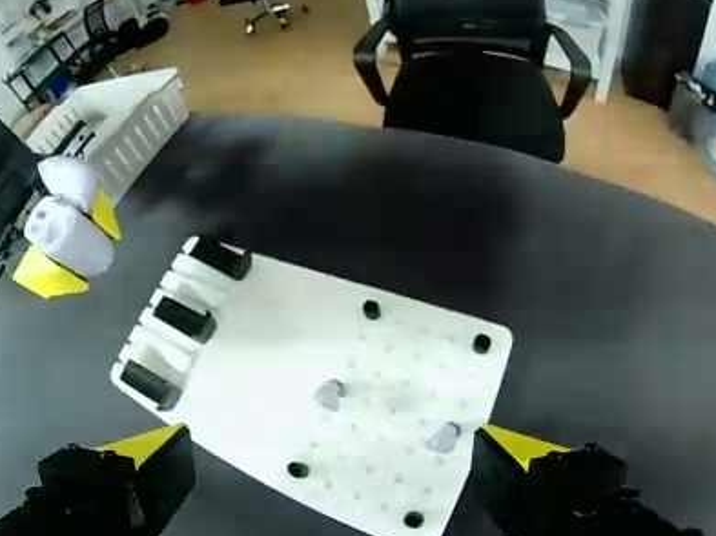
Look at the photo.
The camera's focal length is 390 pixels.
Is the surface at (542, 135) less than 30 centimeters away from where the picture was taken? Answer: no
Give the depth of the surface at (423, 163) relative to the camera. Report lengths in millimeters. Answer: 354 millimeters
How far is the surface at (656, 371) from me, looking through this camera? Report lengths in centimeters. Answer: 21.4 centimeters
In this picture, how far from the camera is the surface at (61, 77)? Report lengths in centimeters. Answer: 233.7 centimeters
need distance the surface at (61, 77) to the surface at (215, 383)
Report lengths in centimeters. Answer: 371.0 centimeters
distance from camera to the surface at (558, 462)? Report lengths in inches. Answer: 2.9 inches
